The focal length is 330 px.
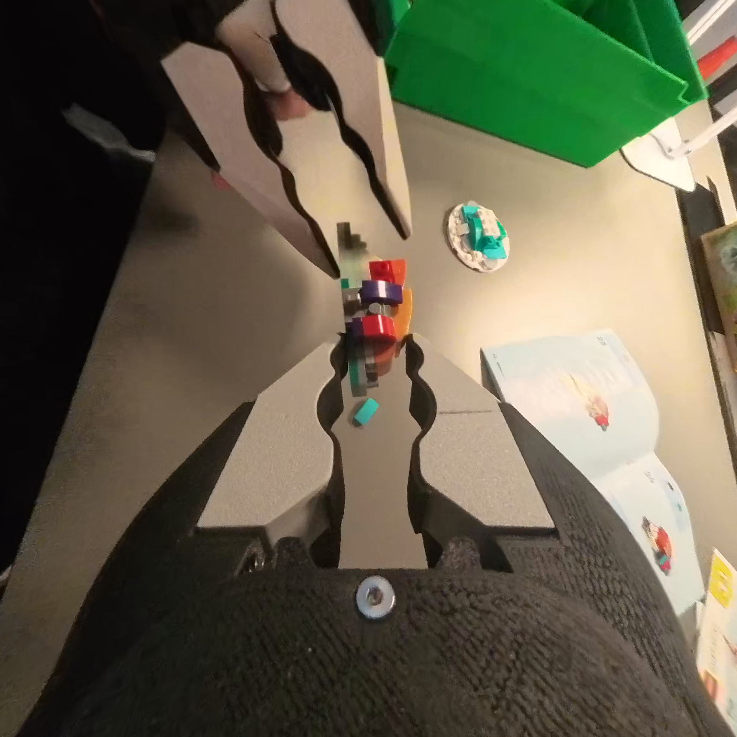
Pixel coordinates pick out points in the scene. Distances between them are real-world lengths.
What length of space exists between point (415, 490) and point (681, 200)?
635 millimetres

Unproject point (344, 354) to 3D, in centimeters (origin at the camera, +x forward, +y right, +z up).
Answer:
(13.1, -0.9, 0.6)

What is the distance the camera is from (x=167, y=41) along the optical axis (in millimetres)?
127

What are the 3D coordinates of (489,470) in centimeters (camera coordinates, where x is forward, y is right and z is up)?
(7.4, 2.7, -2.3)

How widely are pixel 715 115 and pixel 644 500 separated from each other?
2.294 metres

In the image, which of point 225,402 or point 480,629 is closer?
point 480,629

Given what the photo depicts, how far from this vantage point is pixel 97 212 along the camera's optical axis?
0.604ft

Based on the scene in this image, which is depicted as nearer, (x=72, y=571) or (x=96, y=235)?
(x=72, y=571)

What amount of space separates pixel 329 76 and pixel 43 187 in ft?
0.492

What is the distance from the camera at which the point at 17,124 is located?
6.18 inches

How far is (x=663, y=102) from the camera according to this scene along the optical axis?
29.4 cm

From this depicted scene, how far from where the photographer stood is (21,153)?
158mm

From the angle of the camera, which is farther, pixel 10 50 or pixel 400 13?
pixel 400 13

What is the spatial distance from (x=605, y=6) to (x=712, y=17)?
0.610 feet

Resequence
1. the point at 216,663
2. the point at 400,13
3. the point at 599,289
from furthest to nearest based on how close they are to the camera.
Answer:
1. the point at 599,289
2. the point at 400,13
3. the point at 216,663

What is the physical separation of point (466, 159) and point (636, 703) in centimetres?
35.9

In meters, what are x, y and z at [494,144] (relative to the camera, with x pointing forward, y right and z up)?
(0.326, 0.126, 0.223)

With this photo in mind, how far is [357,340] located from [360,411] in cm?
8.7

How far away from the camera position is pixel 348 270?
14.5 centimetres

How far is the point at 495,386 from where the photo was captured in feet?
0.827

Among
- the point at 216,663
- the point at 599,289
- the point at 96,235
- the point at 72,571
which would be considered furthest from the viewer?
the point at 599,289

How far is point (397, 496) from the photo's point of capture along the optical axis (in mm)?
208

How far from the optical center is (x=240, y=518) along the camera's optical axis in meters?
0.066
